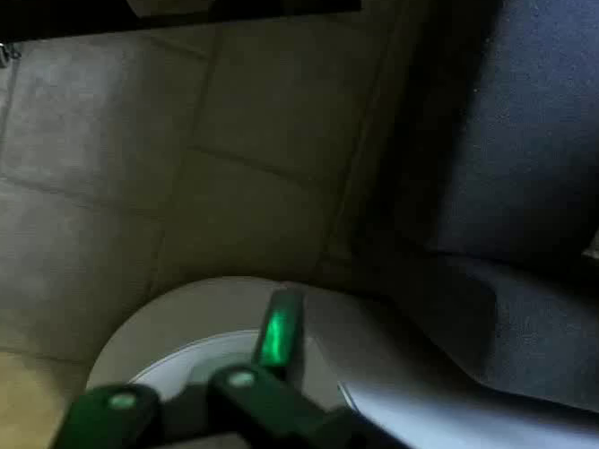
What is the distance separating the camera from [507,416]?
2.885 ft

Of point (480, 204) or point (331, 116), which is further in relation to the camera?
point (331, 116)

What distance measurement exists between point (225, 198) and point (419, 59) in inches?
17.22

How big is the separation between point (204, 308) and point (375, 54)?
1.883 feet

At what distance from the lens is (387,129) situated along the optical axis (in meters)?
1.281

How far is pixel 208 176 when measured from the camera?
123.6 cm

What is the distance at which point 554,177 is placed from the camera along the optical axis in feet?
2.841

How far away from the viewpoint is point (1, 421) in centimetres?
127.0

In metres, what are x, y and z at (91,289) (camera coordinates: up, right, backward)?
(-0.121, -0.380, -1.243)

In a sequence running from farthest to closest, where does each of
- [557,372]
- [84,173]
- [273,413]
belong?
[84,173], [557,372], [273,413]

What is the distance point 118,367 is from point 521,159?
0.670m

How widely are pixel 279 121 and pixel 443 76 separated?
1.327ft

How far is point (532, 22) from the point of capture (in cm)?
80.6

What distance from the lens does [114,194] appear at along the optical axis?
3.970 ft

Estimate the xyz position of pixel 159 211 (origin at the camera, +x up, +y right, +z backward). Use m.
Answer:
(0.024, -0.254, -1.233)

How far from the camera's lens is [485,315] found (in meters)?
0.737

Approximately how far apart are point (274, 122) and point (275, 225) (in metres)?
0.197

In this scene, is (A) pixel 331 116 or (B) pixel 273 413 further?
(A) pixel 331 116

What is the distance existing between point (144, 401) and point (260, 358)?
0.025m

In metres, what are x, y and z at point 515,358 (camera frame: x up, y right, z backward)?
(-0.152, 0.245, -0.724)

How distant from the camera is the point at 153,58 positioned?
1.172 metres

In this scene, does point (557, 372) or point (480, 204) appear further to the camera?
point (480, 204)

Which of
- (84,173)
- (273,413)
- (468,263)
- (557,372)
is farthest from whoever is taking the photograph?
(84,173)
